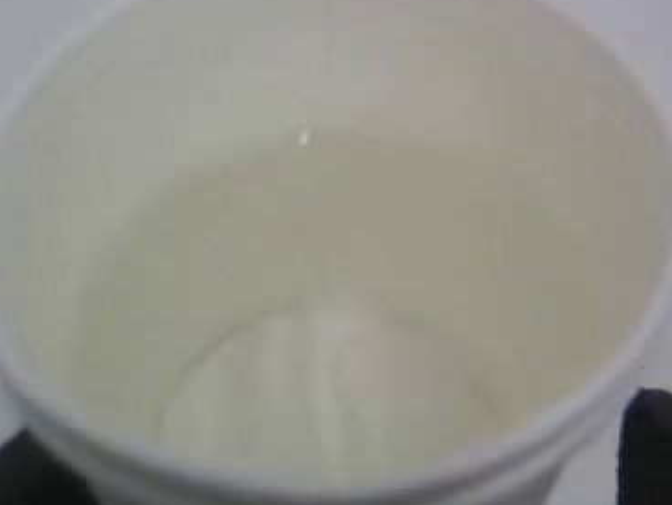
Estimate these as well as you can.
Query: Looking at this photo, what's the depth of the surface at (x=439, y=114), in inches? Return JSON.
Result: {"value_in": 4.7}
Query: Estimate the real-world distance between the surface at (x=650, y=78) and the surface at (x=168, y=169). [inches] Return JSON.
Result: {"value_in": 6.5}
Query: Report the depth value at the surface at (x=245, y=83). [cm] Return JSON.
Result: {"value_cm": 11.3}
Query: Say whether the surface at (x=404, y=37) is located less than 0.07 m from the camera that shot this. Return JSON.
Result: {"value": false}
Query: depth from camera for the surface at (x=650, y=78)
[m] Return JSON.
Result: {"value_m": 0.235}
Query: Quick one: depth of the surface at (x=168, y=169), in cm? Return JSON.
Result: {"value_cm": 11.2}
